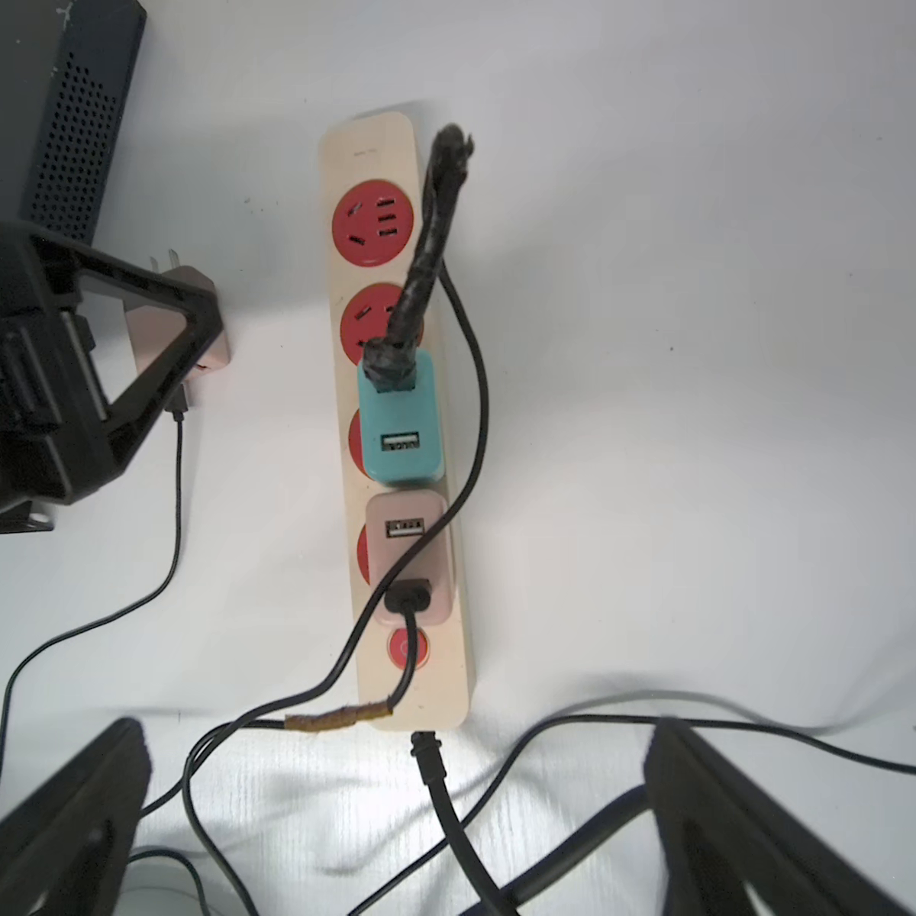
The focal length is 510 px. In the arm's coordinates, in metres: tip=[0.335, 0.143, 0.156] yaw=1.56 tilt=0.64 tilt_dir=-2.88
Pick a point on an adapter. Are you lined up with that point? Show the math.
Adapter: at (398, 414)
Spot straight below the gripper: (453, 631)
Error right in the image ≈ -0.012 m
Error up in the image ≈ 0.072 m
Image right, in the arm's axes = (cos(yaw), sin(yaw)) = (cos(1.56), sin(1.56)) = (0.011, 1.000)
Image up, in the arm's axes = (-sin(yaw), cos(yaw)) = (-1.000, 0.011)
Move = error right * image right + error up * image up = -0.012 * (0.011, 1.000) + 0.072 * (-1.000, 0.011) = (-0.072, -0.011) m
New position = tip + move = (0.335, 0.143) + (-0.072, -0.011) = (0.263, 0.132) m
Length of the move = sqrt((-0.072)^2 + (-0.011)^2) = 0.073 m
Lined up (within 0.02 m)? 0.073 >= 0.02, so no
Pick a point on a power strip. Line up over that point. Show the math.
Power strip: at (368, 150)
Spot straight below the gripper: (453, 631)
Error right in the image ≈ -0.034 m
Error up in the image ≈ 0.197 m
Image right, in the arm's axes = (cos(yaw), sin(yaw)) = (cos(1.56), sin(1.56)) = (0.011, 1.000)
Image up, in the arm's axes = (-sin(yaw), cos(yaw)) = (-1.000, 0.011)
Move = error right * image right + error up * image up = -0.034 * (0.011, 1.000) + 0.197 * (-1.000, 0.011) = (-0.197, -0.032) m
New position = tip + move = (0.335, 0.143) + (-0.197, -0.032) = (0.138, 0.111) m
Length of the move = sqrt((-0.197)^2 + (-0.032)^2) = 0.200 m
Lined up before the move (within 0.02 m)? 0.200 >= 0.02, so no
